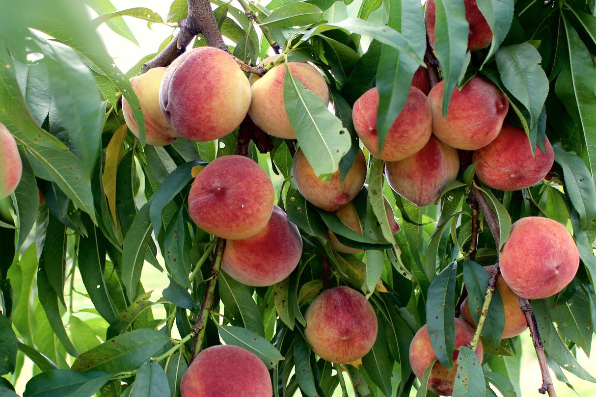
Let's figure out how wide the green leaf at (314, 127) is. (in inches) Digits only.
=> 1.3
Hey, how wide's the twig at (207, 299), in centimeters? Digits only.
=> 0.8
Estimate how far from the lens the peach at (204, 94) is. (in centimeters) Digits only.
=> 61.2
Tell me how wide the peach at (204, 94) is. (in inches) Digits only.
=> 2.8
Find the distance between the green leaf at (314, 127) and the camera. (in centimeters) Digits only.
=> 57.5
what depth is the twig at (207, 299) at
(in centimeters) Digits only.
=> 65.7
